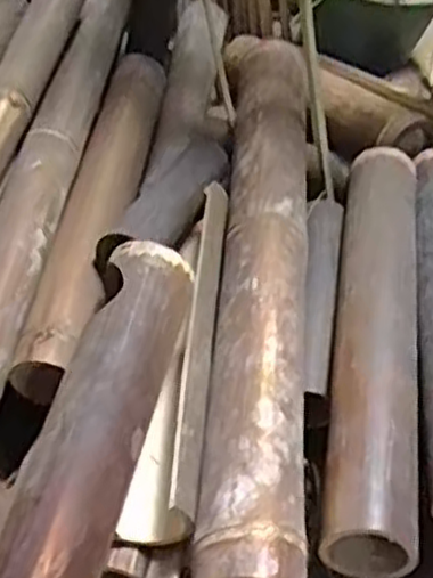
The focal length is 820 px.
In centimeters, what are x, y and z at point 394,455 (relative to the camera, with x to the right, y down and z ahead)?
(14.7, 13.8, 68.1)

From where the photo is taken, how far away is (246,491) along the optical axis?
61.2 centimetres

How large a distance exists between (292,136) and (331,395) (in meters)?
0.326

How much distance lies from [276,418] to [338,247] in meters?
0.297

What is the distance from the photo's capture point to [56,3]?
0.921 m

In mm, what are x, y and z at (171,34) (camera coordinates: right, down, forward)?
(-61, -336, 1116)

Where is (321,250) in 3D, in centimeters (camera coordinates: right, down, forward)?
(11.5, -4.2, 91.3)

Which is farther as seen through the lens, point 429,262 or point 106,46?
point 106,46

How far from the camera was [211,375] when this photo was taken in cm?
72.4

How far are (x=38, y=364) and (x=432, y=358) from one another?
14.08 inches

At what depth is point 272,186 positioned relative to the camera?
86.5 centimetres

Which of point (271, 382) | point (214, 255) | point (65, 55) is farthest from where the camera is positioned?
point (65, 55)

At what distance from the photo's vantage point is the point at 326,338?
0.818m

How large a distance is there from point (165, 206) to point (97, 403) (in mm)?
264

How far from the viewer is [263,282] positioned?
2.538 ft

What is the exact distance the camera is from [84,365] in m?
0.671

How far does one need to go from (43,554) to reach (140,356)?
0.581ft

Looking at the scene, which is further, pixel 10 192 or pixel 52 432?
pixel 10 192

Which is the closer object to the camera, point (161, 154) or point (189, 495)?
point (189, 495)

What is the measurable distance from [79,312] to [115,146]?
24.3 centimetres

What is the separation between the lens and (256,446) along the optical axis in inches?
25.19

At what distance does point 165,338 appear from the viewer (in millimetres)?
699

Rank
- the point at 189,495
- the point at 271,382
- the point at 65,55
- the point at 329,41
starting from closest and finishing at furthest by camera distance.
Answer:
the point at 189,495 < the point at 271,382 < the point at 65,55 < the point at 329,41
